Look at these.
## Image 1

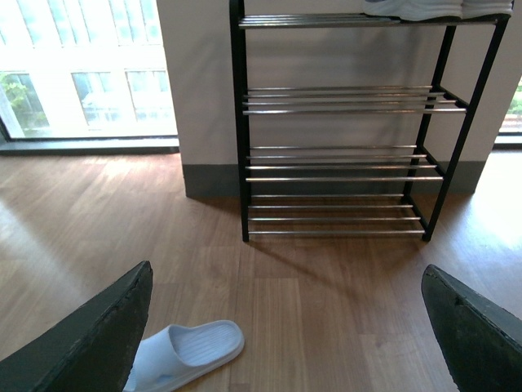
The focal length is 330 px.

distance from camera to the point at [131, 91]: 129 cm.
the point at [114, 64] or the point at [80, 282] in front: The point at [80, 282].
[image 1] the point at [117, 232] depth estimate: 91 cm.
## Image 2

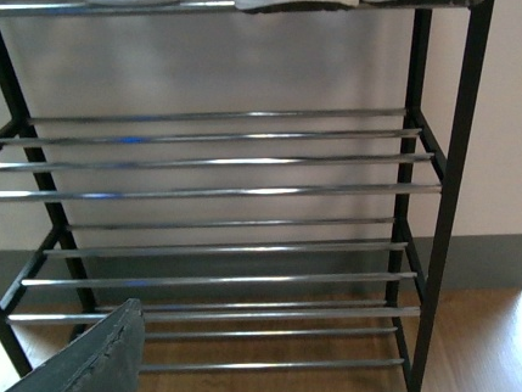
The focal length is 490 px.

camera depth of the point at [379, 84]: 61 cm.
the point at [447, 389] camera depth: 65 cm.
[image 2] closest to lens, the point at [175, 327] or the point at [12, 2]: The point at [12, 2].
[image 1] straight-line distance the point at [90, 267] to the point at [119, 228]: 15 cm.
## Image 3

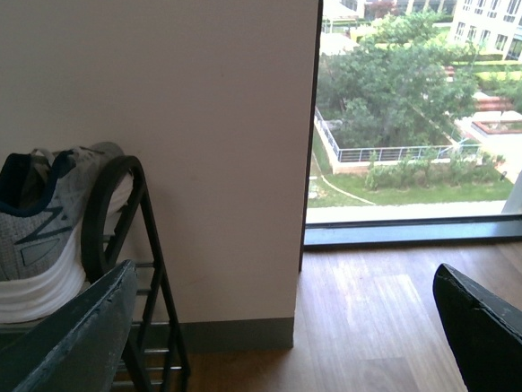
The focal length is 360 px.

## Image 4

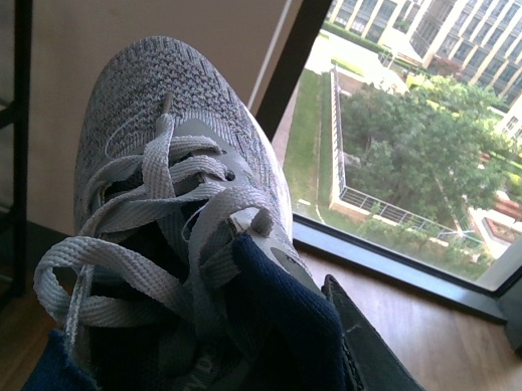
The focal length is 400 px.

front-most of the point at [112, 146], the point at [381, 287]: The point at [112, 146].
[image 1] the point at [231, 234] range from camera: 90 cm.
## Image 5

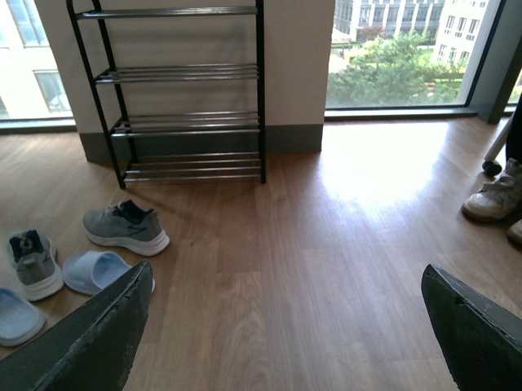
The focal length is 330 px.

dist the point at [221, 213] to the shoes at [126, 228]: 28 cm.
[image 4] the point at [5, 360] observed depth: 66 cm.
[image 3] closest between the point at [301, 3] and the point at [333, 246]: The point at [301, 3].
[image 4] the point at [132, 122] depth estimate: 15 cm.
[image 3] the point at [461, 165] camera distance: 102 cm.
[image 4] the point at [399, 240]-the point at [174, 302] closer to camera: The point at [174, 302].
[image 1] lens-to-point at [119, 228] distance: 93 cm.
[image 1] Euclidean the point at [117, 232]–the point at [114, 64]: 72 cm.
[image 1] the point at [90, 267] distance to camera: 80 cm.
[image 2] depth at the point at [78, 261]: 77 cm.
